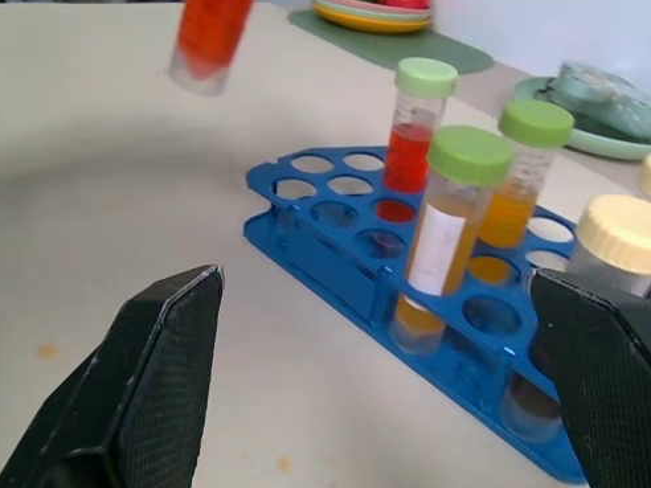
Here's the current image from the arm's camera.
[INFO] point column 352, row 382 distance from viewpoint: 265 mm
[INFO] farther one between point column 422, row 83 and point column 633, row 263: point column 422, row 83
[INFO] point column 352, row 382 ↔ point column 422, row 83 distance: 167 mm
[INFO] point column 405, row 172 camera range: 329 mm
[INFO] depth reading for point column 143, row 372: 64 mm
